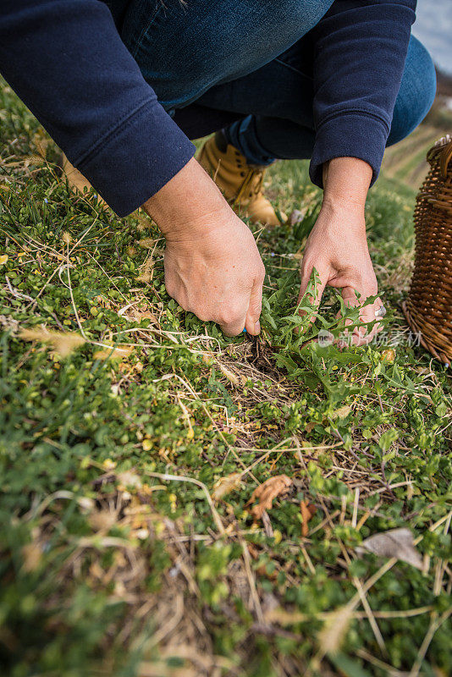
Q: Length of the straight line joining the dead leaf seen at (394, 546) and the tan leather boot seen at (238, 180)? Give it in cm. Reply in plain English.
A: Roughly 62.0 centimeters in a straight line.
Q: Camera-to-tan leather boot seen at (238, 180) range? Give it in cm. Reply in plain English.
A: Roughly 81.3 centimeters from the viewpoint.
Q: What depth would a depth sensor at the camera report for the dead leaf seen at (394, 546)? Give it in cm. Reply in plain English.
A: About 36.8 centimeters.
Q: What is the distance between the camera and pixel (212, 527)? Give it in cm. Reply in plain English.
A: The depth is 36.0 centimeters.
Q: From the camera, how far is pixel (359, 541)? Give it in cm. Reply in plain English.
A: Looks like 36.6 centimeters.
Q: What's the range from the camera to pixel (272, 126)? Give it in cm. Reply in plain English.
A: It's 75.2 centimeters away.
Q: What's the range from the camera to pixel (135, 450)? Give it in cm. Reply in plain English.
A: Close to 37.5 centimeters.
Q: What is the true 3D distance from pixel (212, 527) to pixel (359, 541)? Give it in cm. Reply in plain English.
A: I'd say 11.1 centimeters.
